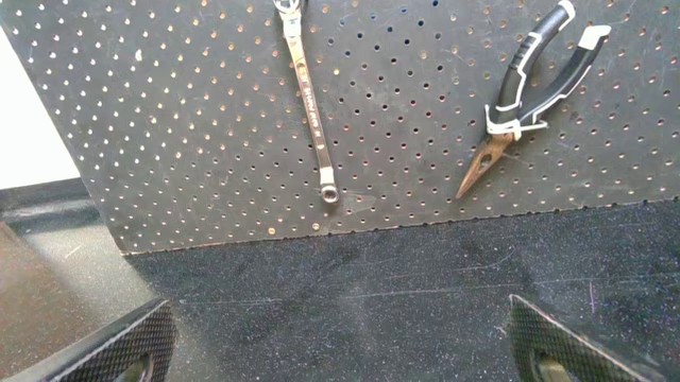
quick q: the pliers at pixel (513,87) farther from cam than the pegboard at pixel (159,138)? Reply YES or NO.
NO
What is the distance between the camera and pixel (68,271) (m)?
0.425 meters
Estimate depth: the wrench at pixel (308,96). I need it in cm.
30.9 centimeters
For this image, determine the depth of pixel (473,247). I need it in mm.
323 millimeters
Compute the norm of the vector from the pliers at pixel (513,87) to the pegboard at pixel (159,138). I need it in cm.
33.6 centimeters
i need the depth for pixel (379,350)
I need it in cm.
25.2 centimeters
